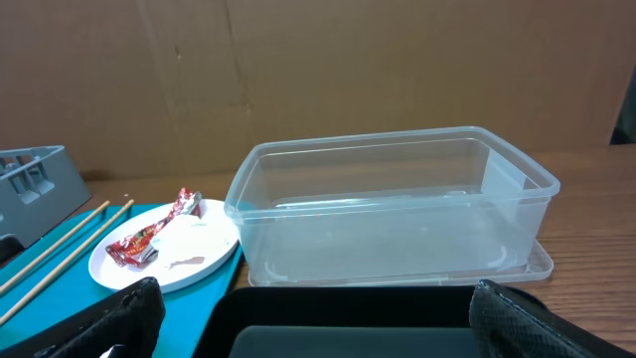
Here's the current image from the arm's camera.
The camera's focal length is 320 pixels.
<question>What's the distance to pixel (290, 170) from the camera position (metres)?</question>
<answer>0.468</answer>
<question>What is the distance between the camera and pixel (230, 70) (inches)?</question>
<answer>22.2</answer>
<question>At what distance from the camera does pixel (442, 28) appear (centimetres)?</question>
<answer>51.7</answer>
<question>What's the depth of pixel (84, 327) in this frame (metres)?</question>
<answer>0.065</answer>
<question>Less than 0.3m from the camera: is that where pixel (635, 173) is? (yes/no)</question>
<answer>no</answer>
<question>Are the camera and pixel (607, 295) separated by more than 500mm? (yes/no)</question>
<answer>no</answer>
